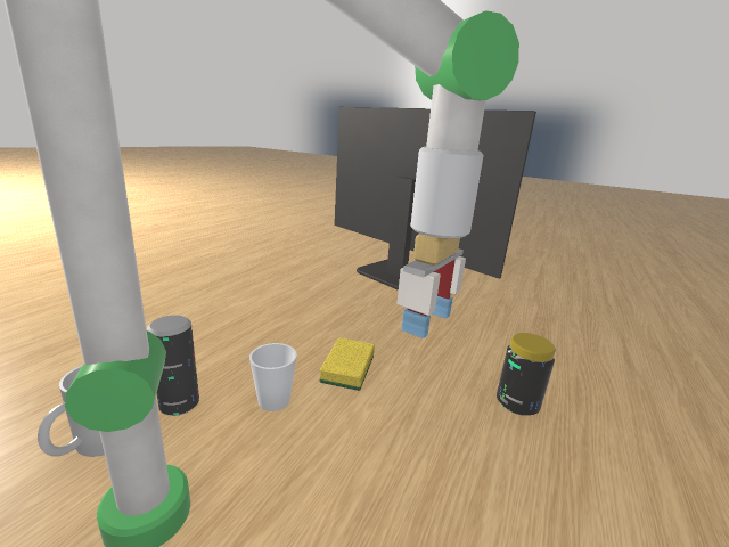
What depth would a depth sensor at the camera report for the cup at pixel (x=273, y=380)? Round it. About 21 in
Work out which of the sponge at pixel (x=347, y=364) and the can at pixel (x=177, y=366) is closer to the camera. The can
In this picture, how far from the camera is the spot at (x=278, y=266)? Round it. About 44 in
